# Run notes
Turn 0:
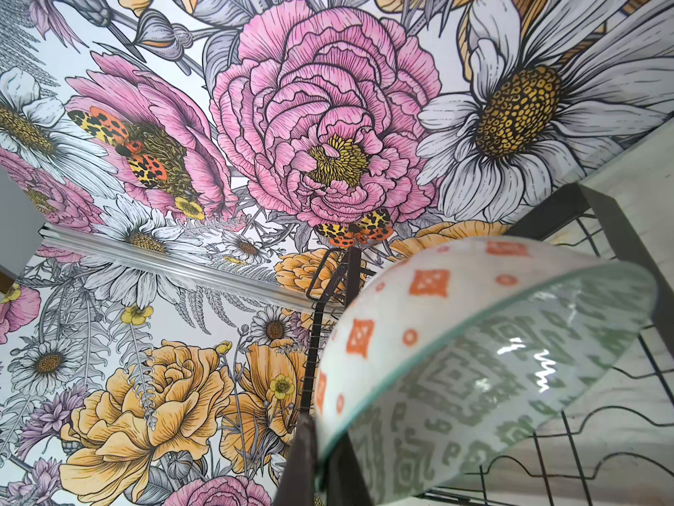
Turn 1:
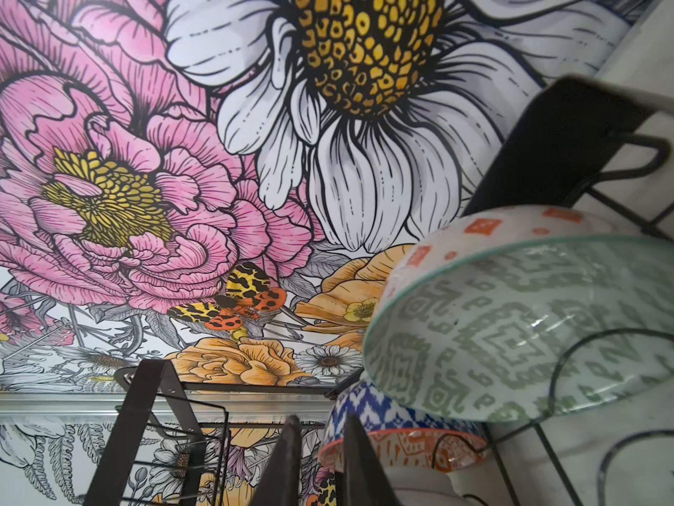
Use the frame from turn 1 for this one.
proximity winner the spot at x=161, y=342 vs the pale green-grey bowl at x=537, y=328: pale green-grey bowl at x=537, y=328
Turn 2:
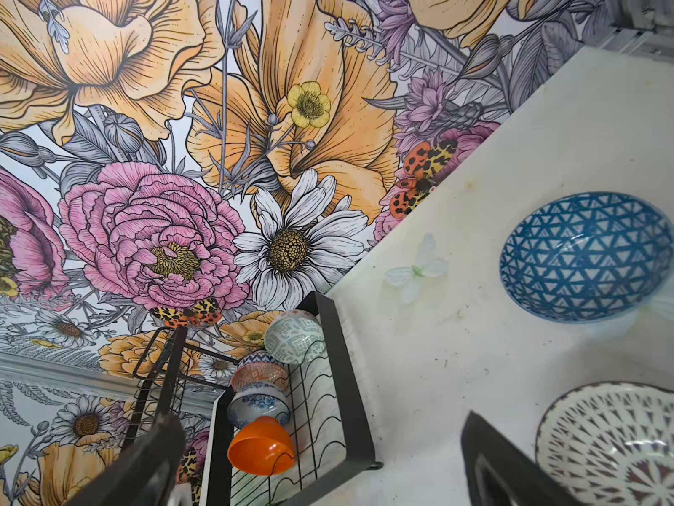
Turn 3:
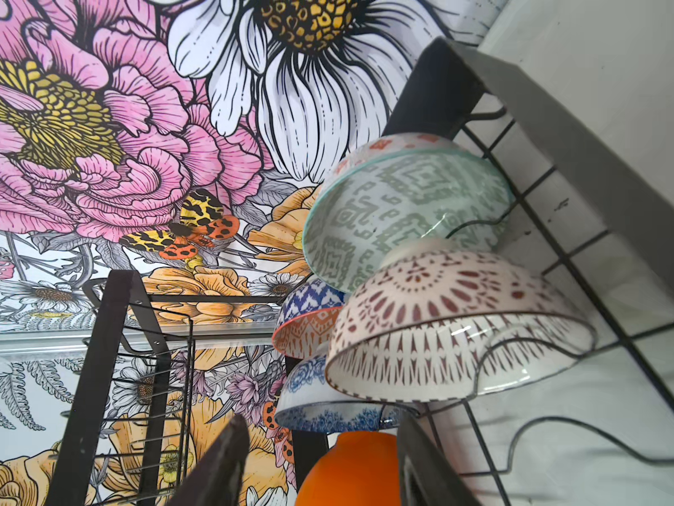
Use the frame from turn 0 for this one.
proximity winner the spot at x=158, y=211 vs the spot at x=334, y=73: spot at x=334, y=73
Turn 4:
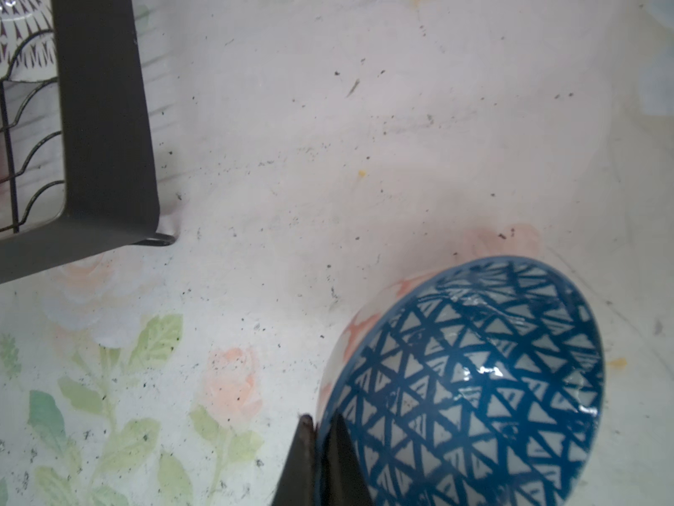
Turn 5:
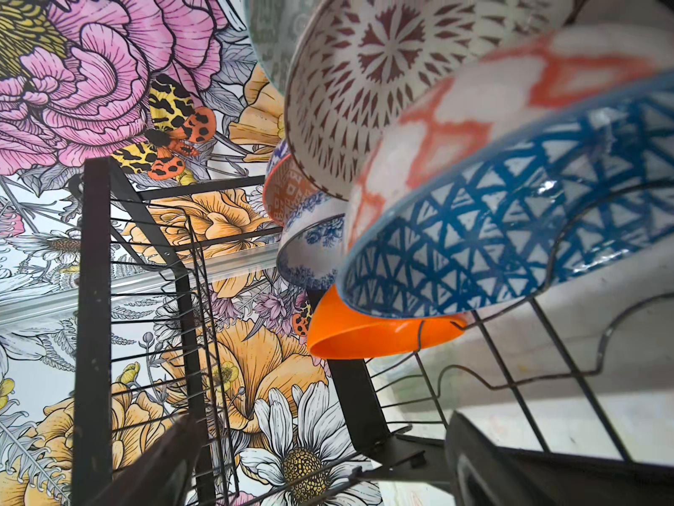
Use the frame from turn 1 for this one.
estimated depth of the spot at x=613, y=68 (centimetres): 15.9
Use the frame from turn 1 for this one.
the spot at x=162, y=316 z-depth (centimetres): 34.2
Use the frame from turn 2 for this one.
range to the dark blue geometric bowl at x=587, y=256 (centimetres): 29.8
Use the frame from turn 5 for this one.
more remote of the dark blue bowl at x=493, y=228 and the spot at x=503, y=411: spot at x=503, y=411
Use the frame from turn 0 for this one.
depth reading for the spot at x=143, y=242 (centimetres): 72.0
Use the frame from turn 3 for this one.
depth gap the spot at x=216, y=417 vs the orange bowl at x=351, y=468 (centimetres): 39.1
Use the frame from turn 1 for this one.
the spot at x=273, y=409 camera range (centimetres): 58.7
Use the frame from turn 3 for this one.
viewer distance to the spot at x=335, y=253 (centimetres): 19.8
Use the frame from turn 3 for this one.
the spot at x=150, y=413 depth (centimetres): 32.3
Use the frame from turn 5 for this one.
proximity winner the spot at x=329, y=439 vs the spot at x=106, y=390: spot at x=106, y=390
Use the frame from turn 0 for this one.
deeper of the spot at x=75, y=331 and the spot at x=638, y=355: spot at x=75, y=331
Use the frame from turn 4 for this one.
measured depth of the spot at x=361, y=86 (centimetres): 17.8
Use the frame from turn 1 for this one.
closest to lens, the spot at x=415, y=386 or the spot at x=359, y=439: spot at x=359, y=439
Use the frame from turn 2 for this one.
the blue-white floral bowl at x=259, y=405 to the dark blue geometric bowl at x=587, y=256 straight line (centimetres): 50.9
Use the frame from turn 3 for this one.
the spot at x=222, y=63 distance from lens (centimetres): 20.7
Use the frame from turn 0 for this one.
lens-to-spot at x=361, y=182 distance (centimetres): 46.4
